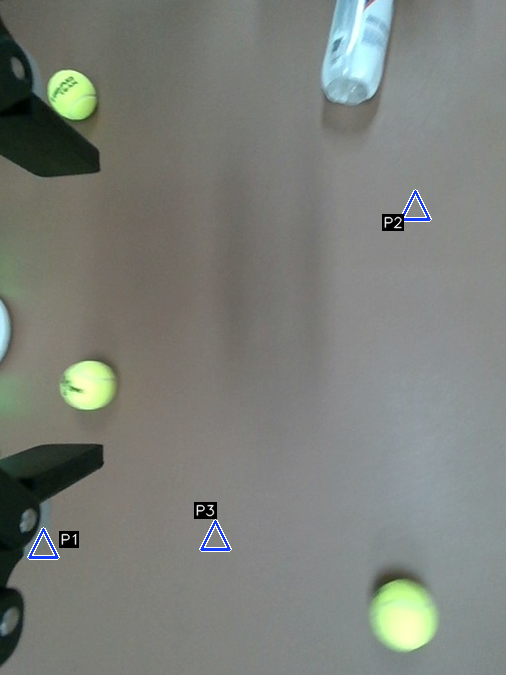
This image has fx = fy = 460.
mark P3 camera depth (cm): 60.4
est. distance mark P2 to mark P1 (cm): 70.9
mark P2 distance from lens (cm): 57.7
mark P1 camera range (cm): 67.5
